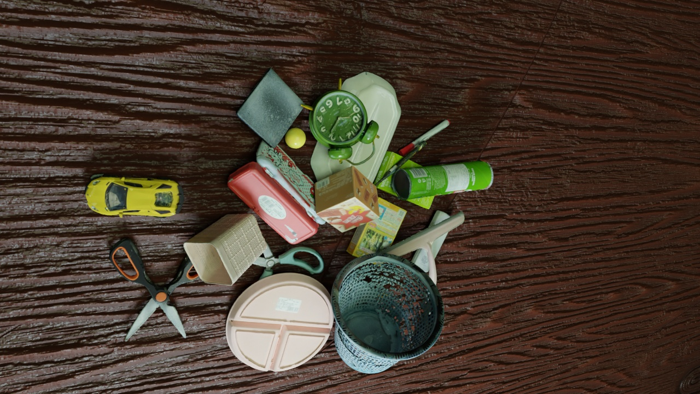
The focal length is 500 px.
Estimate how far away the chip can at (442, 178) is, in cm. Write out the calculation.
Opposite edges: (390, 185), (493, 174)
Physical span parallel to the image plane ≈ 22.9 cm
Apparent span = sqrt((493 - 390)^2 + (185 - 174)^2) = 104 px
Depth = focal length * physical span / apparent span = 500 * 22.9 / 104 = 110.1 cm
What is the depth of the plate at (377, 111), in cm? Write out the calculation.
Opposite edges: (365, 71), (319, 179)
Physical span parallel to the image plane ≈ 24.4 cm
Apparent span = sqrt((365 - 319)^2 + (179 - 71)^2) = 117 px
Depth = focal length * physical span / apparent span = 500 * 24.4 / 117 = 104.3 cm
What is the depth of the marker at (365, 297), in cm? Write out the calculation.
Opposite edges: (340, 298), (386, 296)
Physical span parallel to the image plane ≈ 10.5 cm
Apparent span = sqrt((386 - 340)^2 + (298 - 296)^2) = 46 px
Depth = focal length * physical span / apparent span = 500 * 10.5 / 46 = 114.1 cm
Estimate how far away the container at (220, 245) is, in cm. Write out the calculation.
Opposite edges: (196, 271), (259, 229)
Physical span parallel to the image plane ≈ 14.0 cm
Apparent span = sqrt((259 - 196)^2 + (271 - 229)^2) = 76 px
Depth = focal length * physical span / apparent span = 500 * 14.0 / 76 = 92.1 cm
